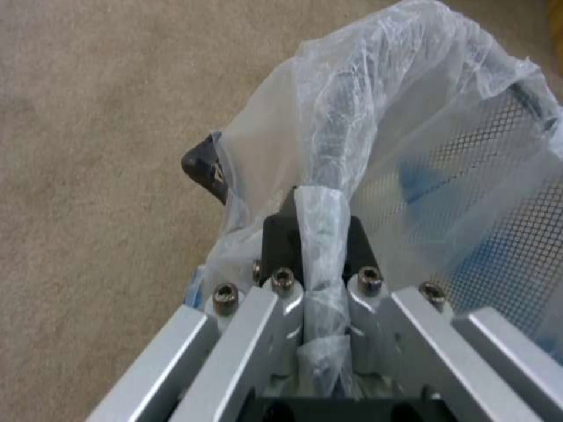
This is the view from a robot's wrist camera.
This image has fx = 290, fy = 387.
Is the camera closer to the bag liner @ [328, 234] than to the spot at [49, 314]? Answer: yes
camera to the spot at [150, 251] distance pls Answer: 0.366 metres
Which object lies further away from the lens, the spot at [172, 43] or the spot at [291, 30]? Answer: the spot at [291, 30]
